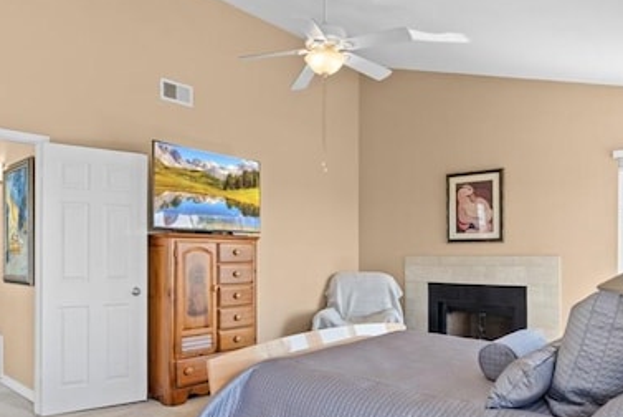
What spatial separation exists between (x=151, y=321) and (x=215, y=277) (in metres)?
0.63

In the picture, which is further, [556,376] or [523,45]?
[523,45]

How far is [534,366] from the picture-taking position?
1832 millimetres

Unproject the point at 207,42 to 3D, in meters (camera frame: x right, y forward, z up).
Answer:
(-0.99, 4.99, 1.55)

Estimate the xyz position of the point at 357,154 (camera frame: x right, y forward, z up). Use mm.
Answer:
(553, 6501, 644)

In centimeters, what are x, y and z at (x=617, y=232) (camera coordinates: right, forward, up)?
(264, 469, -22)

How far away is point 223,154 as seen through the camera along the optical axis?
498 centimetres

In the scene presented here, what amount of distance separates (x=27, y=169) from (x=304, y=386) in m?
3.18

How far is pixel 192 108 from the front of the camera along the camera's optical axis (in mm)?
4841

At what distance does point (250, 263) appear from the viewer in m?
4.65

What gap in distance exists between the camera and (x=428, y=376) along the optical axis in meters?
2.29

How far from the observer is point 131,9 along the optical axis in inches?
173

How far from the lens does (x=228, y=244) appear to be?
4461mm

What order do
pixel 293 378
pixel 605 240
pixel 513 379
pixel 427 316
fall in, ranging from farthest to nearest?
1. pixel 427 316
2. pixel 605 240
3. pixel 293 378
4. pixel 513 379

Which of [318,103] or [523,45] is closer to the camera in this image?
[523,45]

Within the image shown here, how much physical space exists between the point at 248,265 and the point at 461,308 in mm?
2396

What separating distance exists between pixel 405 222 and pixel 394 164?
27.2 inches

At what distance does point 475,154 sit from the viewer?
5.53 metres

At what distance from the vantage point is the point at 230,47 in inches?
205

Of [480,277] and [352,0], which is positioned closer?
[352,0]

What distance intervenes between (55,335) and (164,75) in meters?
2.36

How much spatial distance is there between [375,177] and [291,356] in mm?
3946

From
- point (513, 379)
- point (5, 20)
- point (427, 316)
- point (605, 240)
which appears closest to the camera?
point (513, 379)
